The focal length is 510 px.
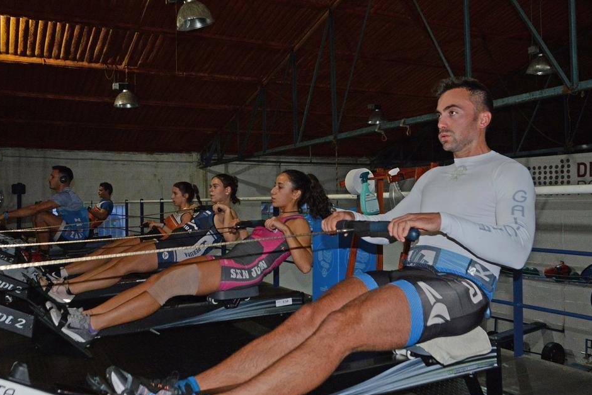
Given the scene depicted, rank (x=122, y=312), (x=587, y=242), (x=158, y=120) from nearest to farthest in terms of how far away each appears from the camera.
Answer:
(x=122, y=312) < (x=587, y=242) < (x=158, y=120)

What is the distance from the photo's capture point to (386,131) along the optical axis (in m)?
14.2

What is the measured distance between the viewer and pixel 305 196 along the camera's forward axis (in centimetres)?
310

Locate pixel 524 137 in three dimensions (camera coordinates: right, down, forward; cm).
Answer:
(527, -140, 1196)

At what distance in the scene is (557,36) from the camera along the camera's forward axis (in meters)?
10.8

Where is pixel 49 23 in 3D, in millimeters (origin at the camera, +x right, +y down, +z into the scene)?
(-3924, -2766, 7987)

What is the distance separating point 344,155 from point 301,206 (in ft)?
41.7

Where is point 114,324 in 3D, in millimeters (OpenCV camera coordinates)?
(-901, 632, 2523)

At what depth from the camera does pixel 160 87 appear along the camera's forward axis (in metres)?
10.2

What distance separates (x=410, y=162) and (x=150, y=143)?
7.17 metres

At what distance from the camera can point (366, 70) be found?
10.6m

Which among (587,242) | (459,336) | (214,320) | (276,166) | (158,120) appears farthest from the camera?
(276,166)

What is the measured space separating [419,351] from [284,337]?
0.50 meters

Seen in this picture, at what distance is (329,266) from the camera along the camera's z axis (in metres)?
3.08

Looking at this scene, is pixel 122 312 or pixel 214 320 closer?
pixel 122 312

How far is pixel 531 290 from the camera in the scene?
816cm

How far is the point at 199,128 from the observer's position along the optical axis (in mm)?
12207

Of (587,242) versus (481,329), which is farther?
(587,242)

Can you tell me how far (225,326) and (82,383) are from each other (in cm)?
117

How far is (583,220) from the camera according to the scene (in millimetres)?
7519

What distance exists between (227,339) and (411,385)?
1420 millimetres

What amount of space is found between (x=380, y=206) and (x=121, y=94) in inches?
241

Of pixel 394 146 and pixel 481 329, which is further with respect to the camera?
pixel 394 146
